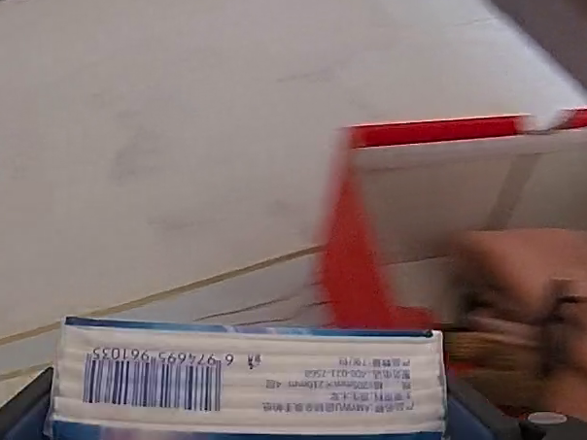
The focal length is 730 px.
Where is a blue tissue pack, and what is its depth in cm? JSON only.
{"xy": [249, 405], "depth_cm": 11.6}
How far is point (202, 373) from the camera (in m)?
0.120
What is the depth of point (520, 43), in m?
0.547
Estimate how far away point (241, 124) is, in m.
0.463
